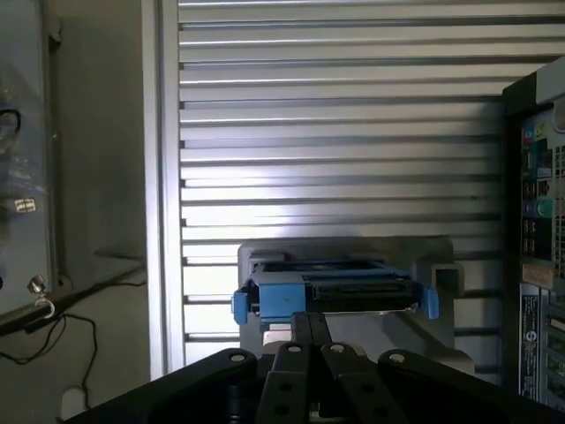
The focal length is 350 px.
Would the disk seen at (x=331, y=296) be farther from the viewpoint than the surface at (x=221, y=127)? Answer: no
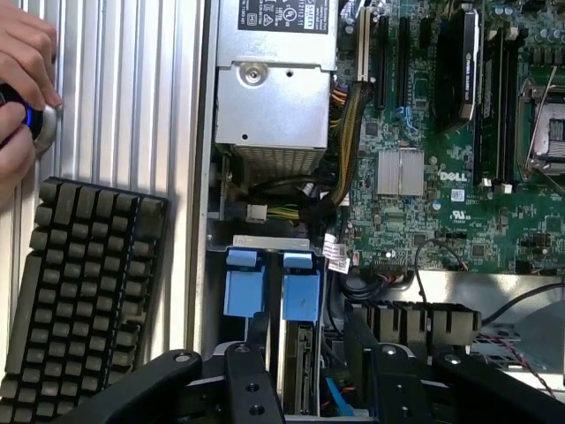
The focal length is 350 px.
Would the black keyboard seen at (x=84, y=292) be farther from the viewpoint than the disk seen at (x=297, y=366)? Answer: yes
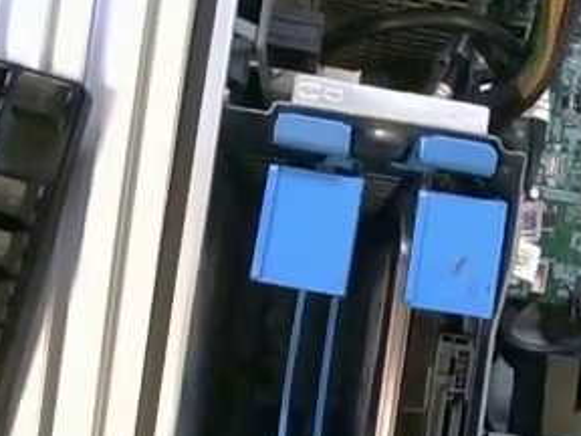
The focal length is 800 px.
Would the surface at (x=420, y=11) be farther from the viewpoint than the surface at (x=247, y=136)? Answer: yes
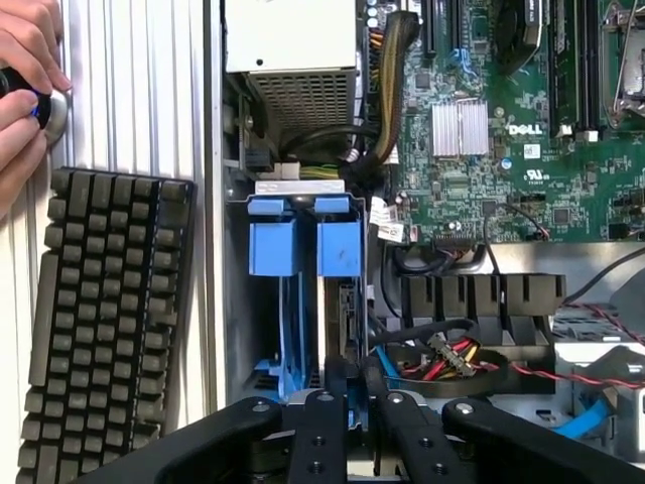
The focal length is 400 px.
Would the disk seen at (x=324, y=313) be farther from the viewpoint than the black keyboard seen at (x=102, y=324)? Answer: no
